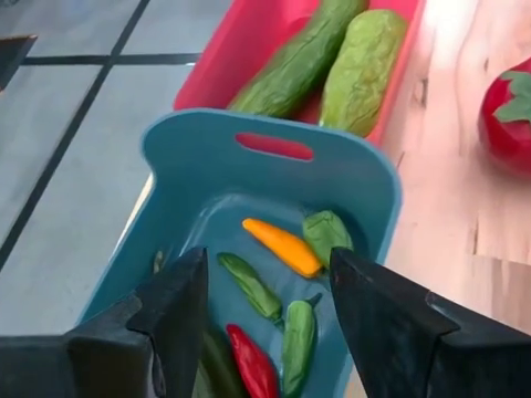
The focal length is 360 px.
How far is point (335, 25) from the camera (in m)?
0.254
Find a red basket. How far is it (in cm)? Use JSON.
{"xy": [260, 23], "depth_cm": 28.9}
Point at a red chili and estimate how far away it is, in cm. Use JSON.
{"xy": [256, 366], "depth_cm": 19.4}
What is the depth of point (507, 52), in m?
0.245
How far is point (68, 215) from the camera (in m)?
1.442
